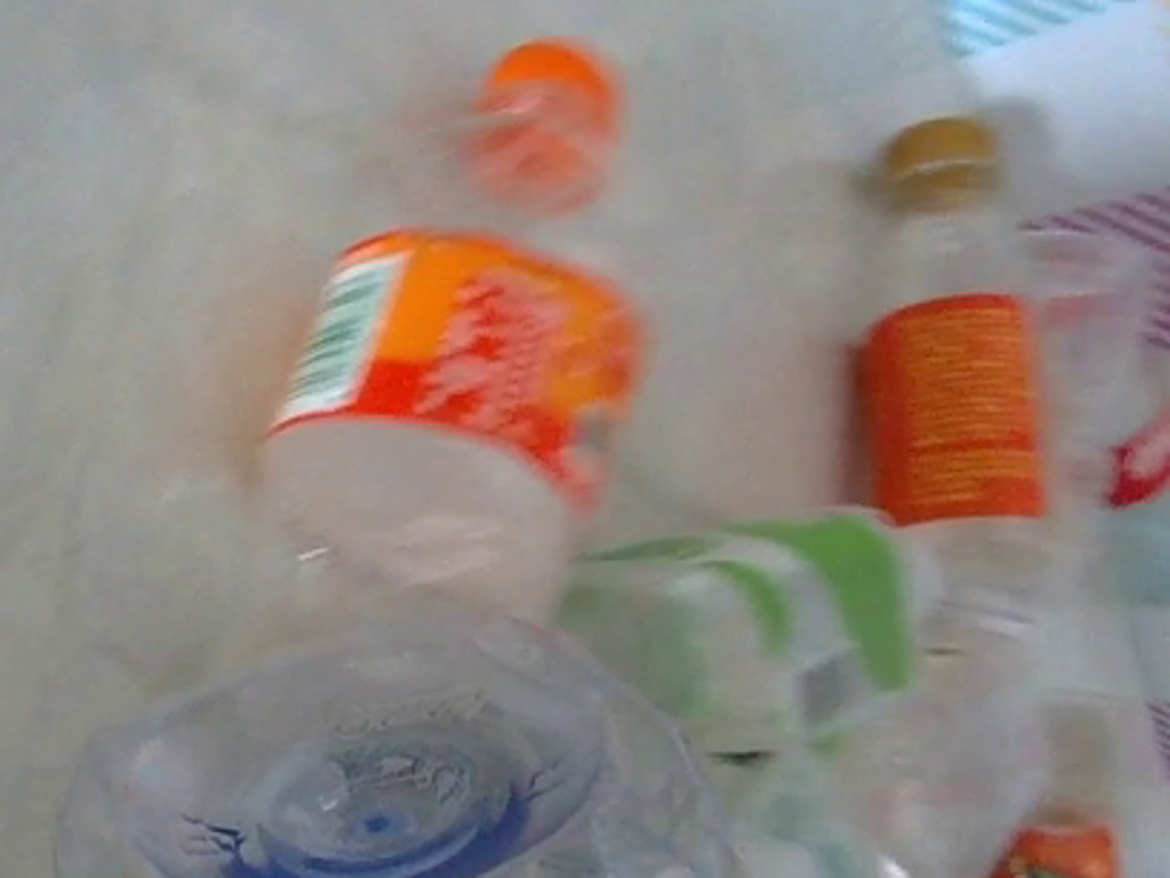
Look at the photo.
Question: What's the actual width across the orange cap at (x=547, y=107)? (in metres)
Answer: 0.030 metres.

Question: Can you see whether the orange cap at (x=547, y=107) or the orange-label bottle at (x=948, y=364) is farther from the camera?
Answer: The orange-label bottle.

